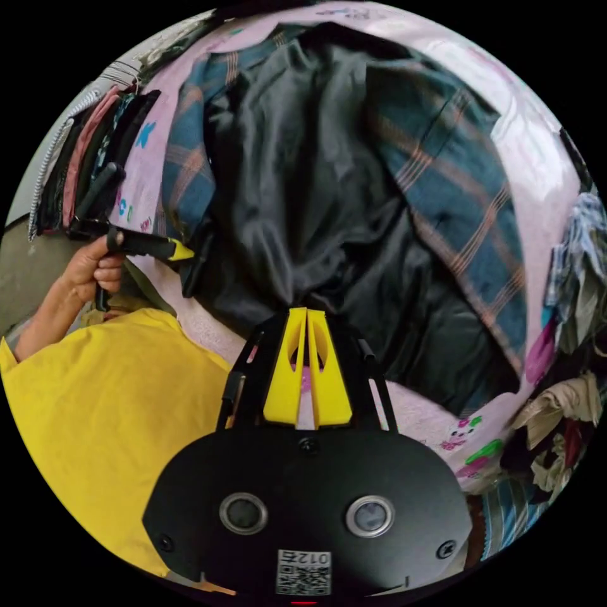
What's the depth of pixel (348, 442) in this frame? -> 1.7 inches
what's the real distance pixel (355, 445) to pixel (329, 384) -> 1.1 inches
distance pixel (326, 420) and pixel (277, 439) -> 0.8 inches
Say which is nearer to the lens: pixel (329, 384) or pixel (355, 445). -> pixel (355, 445)
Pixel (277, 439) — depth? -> 1.8 inches
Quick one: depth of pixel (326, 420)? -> 2.2 inches
